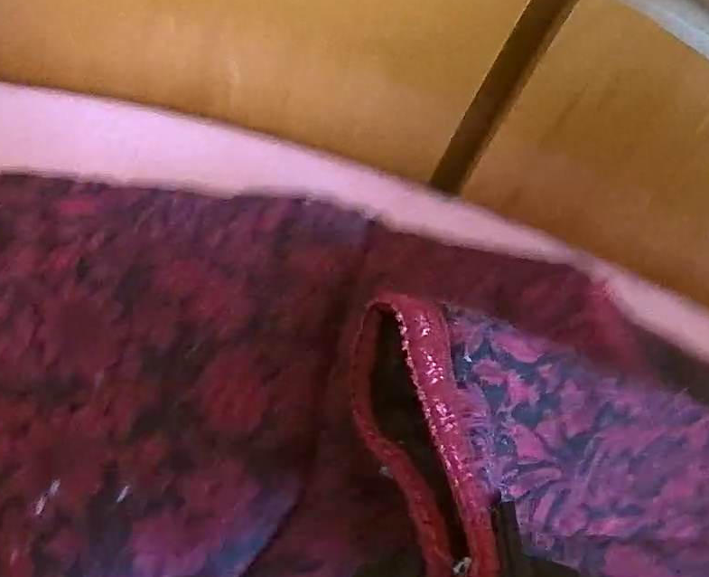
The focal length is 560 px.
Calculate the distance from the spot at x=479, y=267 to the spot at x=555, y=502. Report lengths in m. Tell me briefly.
approx 0.096 m
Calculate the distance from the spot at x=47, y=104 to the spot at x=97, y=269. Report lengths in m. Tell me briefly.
approx 0.150 m
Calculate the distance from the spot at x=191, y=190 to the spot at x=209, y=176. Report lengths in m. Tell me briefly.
approx 0.043 m
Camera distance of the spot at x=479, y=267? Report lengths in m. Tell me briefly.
Roughly 0.216 m.
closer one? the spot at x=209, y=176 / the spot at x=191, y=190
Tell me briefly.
Closer: the spot at x=191, y=190
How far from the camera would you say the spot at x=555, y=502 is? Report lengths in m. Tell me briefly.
Maybe 0.159 m.
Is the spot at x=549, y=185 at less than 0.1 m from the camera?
No
